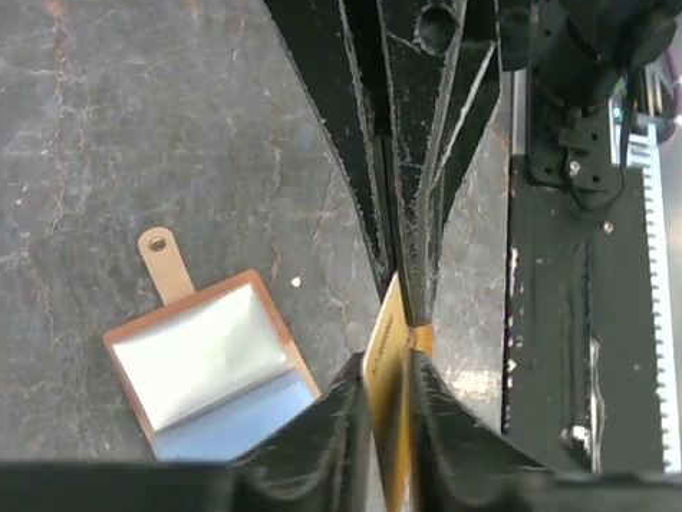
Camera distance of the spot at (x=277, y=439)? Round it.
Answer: 9cm
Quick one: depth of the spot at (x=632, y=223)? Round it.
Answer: 43cm
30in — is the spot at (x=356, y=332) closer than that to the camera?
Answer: yes
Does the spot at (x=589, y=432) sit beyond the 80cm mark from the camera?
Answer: no
